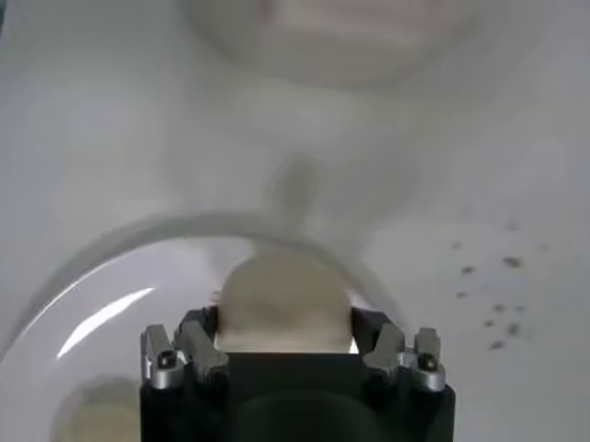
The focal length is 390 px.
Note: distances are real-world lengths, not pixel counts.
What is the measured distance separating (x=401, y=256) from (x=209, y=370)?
0.745ft

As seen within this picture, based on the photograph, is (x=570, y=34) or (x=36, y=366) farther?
(x=570, y=34)

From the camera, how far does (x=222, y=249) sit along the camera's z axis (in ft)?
0.946

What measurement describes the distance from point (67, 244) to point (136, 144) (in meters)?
0.096

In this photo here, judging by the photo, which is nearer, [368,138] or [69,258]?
[69,258]

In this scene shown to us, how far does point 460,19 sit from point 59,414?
0.470 metres

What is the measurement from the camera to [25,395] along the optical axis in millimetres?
259

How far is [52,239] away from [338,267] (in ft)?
0.750

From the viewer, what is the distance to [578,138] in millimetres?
373

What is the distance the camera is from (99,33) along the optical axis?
32.4 cm

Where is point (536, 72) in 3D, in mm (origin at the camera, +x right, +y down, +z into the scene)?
(221, -136, 377)

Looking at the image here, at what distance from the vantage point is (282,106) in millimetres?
337

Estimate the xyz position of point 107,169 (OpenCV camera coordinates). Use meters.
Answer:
(-0.152, -0.041, 0.308)

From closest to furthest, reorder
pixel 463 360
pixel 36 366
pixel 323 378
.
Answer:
pixel 323 378 < pixel 36 366 < pixel 463 360

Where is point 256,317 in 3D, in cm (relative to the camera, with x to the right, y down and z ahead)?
(-2.2, 5.5, 22.4)

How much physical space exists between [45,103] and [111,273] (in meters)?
0.157

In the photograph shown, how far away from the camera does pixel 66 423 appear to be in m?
0.268

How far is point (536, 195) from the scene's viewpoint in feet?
1.179

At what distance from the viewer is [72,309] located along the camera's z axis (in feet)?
0.884

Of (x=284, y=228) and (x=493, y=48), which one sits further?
(x=493, y=48)

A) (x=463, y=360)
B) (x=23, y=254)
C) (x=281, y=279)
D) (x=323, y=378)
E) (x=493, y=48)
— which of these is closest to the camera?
(x=323, y=378)

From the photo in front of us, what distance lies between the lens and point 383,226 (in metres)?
0.335

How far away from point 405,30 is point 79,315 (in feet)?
1.190
